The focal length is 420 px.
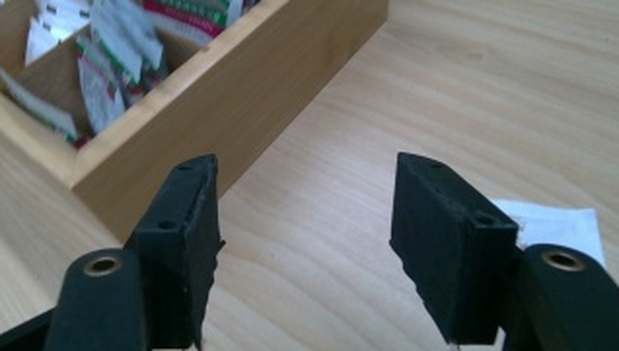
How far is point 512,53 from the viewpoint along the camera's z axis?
0.269m

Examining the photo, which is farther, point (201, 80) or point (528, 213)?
point (528, 213)

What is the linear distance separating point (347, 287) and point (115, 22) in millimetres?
154

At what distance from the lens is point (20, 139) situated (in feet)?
0.507

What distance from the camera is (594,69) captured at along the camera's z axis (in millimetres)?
256

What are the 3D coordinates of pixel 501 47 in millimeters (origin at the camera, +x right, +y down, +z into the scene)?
(120, -80, 273)

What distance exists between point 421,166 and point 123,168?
113mm

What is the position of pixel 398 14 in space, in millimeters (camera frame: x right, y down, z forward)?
(62, -114, 301)

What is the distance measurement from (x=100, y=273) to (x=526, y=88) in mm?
253

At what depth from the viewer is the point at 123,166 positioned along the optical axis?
0.156 m

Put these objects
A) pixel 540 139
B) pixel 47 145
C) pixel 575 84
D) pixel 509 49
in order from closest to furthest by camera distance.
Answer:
1. pixel 47 145
2. pixel 540 139
3. pixel 575 84
4. pixel 509 49

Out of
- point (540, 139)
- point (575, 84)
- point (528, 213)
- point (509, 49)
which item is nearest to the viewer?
point (528, 213)

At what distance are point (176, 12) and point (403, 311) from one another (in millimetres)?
172

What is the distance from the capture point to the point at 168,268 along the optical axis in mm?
69

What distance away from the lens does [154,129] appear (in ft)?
0.528

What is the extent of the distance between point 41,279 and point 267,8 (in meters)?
0.173

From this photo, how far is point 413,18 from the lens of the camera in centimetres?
29.6

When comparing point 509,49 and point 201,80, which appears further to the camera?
point 509,49

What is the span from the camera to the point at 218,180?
213 mm

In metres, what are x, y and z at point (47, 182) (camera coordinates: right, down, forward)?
(-0.154, 0.004, 0.235)

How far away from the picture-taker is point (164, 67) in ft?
0.539

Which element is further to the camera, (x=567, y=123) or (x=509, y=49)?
(x=509, y=49)
